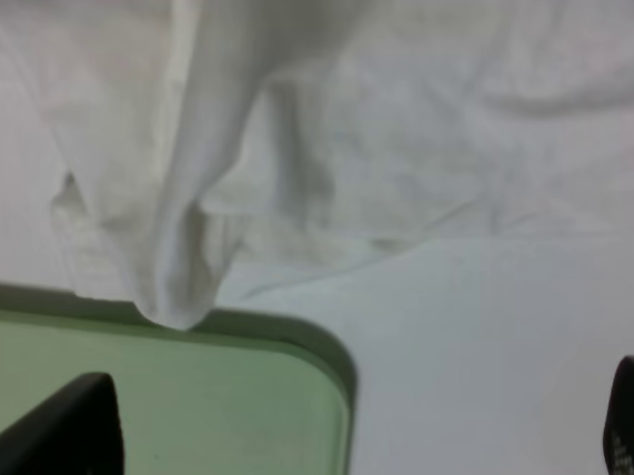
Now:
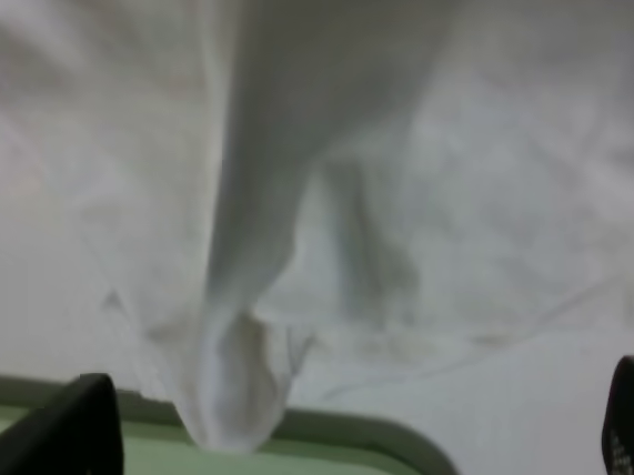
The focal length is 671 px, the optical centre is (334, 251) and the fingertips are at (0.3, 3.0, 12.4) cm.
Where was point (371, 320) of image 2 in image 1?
[297, 217]
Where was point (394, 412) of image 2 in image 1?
[303, 311]
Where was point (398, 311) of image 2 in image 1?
[317, 213]
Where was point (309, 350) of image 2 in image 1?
[237, 252]
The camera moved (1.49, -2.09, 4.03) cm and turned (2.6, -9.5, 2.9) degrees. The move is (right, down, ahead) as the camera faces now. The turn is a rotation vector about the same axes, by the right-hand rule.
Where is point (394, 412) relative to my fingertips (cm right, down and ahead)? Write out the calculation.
In image 1: (303, 311)
Lens distortion: small
With the camera's turn undone = (303, 311) rotated by (-2.6, 9.5, -2.9) degrees = (419, 341)
Parallax in y = 341 - 412 = -71 px
Pixels from centre = 341 - 251 = 90 px
Depth = (focal length × move down - pixels from centre × move ahead) / parallax = (671 × (-2.09) - 90 × 4.03) / (-71) = (-1402.39 - 362.7) / (-71) = -1765.09 / (-71) = 24.9 cm
Right of the camera = (x - centre x) × depth / focal length = (394 - 334) × 24.9 / 671 = 2.2 cm
Down from the camera = (y - centre y) × depth / focal length = (412 - 251) × 24.9 / 671 = 6.0 cm
From the fingertips = (right, down, depth) - fingertips = (2.2, 6.0, 24.9) - (0.3, 3.0, 12.4) = (1.9, 3.0, 12.5) cm
Would closing now pinch that exact spot? no
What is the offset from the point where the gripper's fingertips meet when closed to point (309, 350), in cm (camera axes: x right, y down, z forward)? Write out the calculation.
In image 1: (237, 252)
Lens distortion: small
With the camera's turn undone = (237, 252) rotated by (-2.6, 9.5, -2.9) degrees = (350, 284)
Parallax in y = 284 - 350 = -66 px
Pixels from centre = 284 - 251 = 33 px
Depth = (focal length × move down - pixels from centre × move ahead) / parallax = (671 × (-2.09) - 33 × 4.03) / (-66) = (-1402.39 - 132.99) / (-66) = -1535.38 / (-66) = 23.3 cm
Right of the camera = (x - centre x) × depth / focal length = (309 - 334) × 23.3 / 671 = -0.9 cm
Down from the camera = (y - centre y) × depth / focal length = (350 - 251) × 23.3 / 671 = 3.4 cm
From the fingertips = (right, down, depth) - fingertips = (-0.9, 3.4, 23.3) - (0.3, 3.0, 12.4) = (-1.2, 0.4, 10.9) cm
Would closing now pinch that exact spot? no
